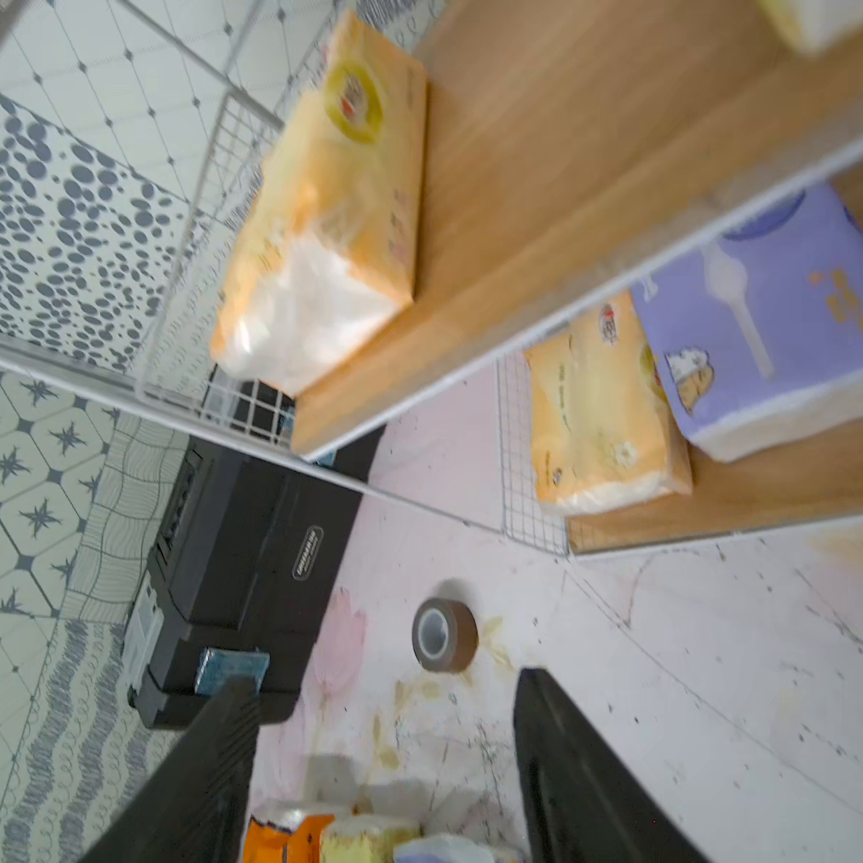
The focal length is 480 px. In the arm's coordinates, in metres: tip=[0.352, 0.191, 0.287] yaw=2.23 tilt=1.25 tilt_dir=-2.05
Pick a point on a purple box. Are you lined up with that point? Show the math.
Purple box: at (779, 321)
Where the gripper would land if it went straight down: (813, 738)
Gap right in the image ≈ 0.070 m, ignoring height (the point only appears left of the landing spot because of the viewpoint)
Gap up in the image ≈ 0.161 m
Image right, in the arm's axes = (cos(yaw), sin(yaw)) = (cos(2.23), sin(2.23)) = (-0.612, 0.790)
Image up, in the arm's axes = (-sin(yaw), cos(yaw)) = (-0.790, -0.612)
Move = gap right × image right + gap up × image up = 0.070 × (-0.612, 0.790) + 0.161 × (-0.790, -0.612) = (-0.170, -0.043) m
Goal = tip + move = (0.352, 0.191) + (-0.170, -0.043) = (0.182, 0.148) m
Length of the move = √((-0.170)² + (-0.043)²) = 0.175 m
Lined up (within 0.02 m)? 0.175 ≥ 0.02, so no
